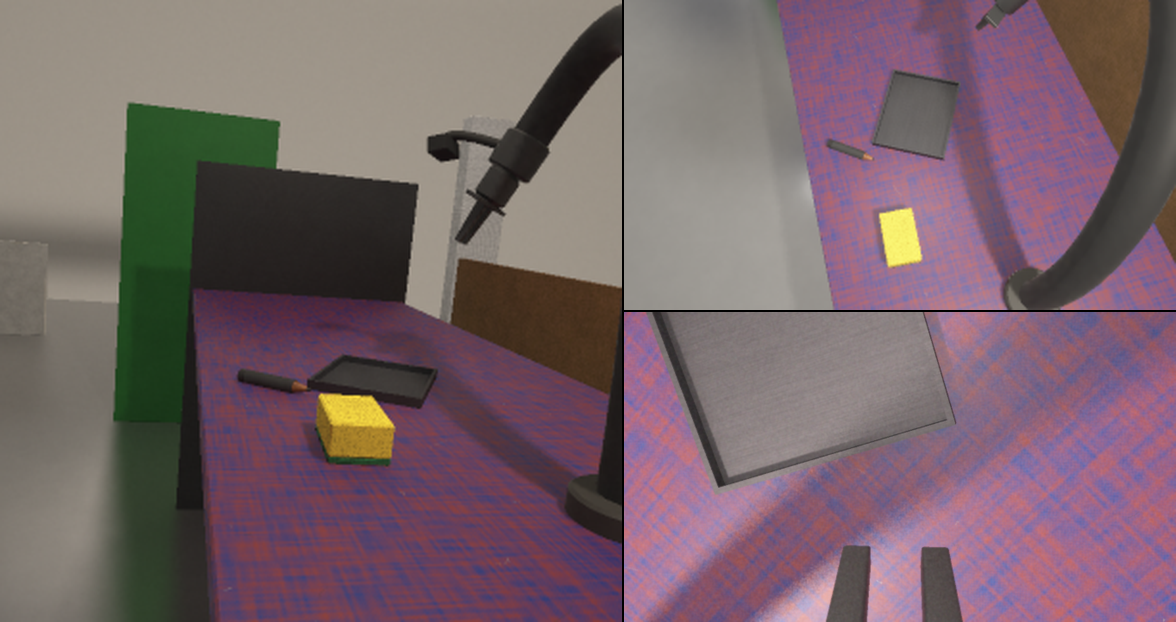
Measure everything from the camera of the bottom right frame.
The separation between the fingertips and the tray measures 22.0 cm.
